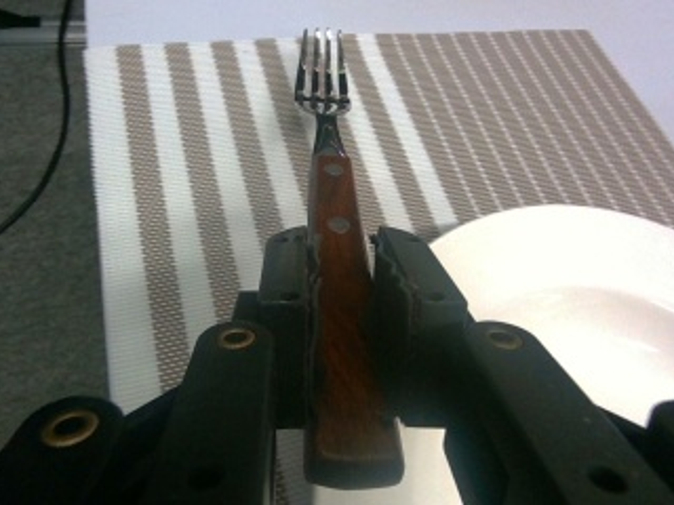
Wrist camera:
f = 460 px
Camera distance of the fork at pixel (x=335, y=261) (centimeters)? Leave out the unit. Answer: 11.7
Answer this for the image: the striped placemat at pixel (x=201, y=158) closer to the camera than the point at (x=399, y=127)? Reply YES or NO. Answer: YES
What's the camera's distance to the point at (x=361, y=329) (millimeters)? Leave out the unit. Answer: 97
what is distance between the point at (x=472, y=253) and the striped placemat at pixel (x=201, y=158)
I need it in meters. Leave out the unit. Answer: 0.117
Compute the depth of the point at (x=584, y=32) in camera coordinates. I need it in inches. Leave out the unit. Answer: 11.9
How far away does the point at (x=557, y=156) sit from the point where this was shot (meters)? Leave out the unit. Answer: 0.244
